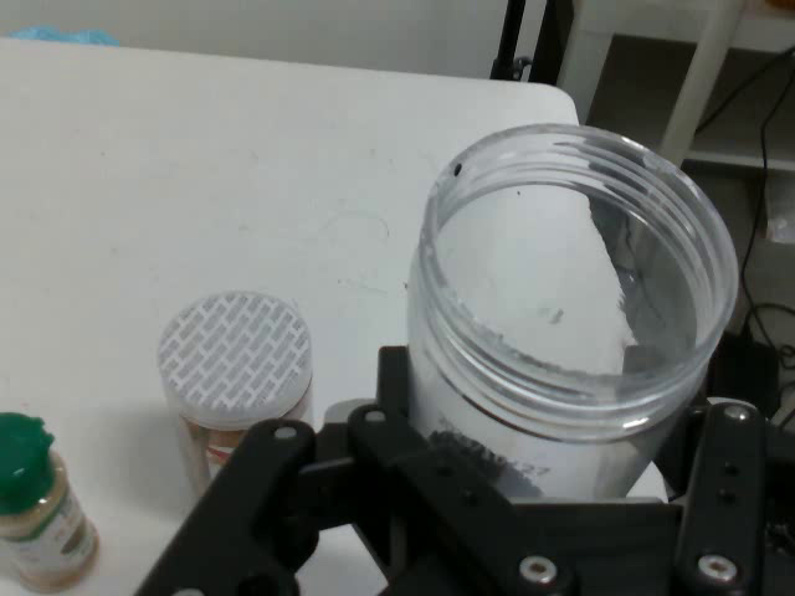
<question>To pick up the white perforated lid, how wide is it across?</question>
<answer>6.1 cm</answer>
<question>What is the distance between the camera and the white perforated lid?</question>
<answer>31.7 cm</answer>
